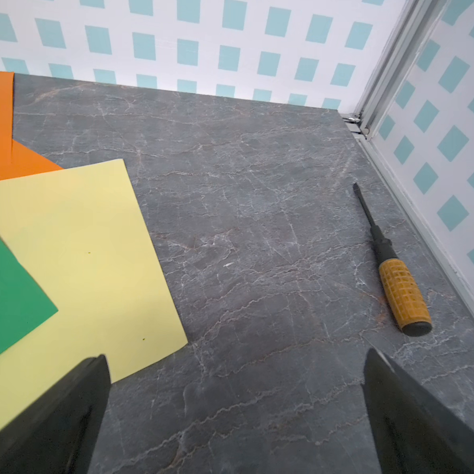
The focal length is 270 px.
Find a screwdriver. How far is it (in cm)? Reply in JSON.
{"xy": [400, 287], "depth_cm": 21.1}
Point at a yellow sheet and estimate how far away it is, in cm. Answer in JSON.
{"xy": [65, 217], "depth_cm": 22.2}
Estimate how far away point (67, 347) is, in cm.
16.2
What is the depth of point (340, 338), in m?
0.19
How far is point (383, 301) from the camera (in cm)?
21.6
